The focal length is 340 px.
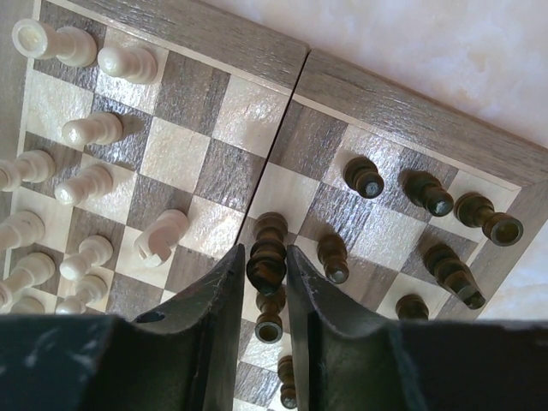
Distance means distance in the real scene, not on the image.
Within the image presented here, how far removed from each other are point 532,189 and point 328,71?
11.6 centimetres

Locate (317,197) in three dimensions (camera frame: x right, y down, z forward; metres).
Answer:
(0.022, -0.005, 0.169)

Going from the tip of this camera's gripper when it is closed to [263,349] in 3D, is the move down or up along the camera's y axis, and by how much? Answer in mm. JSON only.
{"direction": "down", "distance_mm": 66}

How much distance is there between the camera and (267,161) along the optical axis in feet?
0.539

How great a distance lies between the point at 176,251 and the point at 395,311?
12.7 centimetres

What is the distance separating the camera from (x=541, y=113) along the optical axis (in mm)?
175

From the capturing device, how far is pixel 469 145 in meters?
0.158

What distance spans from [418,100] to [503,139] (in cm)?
4.6

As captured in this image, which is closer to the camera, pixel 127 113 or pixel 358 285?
pixel 127 113

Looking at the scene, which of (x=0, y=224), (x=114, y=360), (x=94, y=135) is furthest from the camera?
(x=0, y=224)

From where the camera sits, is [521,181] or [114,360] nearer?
[114,360]

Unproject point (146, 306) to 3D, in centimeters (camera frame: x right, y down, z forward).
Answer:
(-7.5, 5.8, 19.6)

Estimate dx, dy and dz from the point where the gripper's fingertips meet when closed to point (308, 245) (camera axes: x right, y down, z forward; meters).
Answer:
(0.022, -0.001, 0.029)

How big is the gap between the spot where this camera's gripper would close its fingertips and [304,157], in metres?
0.050

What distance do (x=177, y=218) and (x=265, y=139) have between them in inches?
2.32

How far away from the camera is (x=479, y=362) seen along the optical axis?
3.1 cm

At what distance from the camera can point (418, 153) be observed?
0.160m

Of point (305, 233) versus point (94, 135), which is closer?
point (94, 135)

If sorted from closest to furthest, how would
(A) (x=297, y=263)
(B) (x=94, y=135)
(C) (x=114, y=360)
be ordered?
1. (C) (x=114, y=360)
2. (A) (x=297, y=263)
3. (B) (x=94, y=135)

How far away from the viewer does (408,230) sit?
0.173 meters

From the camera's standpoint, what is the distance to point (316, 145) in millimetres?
161

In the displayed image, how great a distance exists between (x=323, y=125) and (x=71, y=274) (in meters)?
0.140

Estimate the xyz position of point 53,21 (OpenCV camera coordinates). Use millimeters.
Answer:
(-99, -84, 149)

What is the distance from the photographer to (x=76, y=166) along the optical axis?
17.0cm

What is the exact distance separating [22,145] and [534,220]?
264mm

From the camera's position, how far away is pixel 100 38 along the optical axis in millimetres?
149

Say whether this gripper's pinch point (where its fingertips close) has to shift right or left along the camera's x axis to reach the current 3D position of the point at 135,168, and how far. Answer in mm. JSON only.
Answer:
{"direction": "left", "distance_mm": 66}
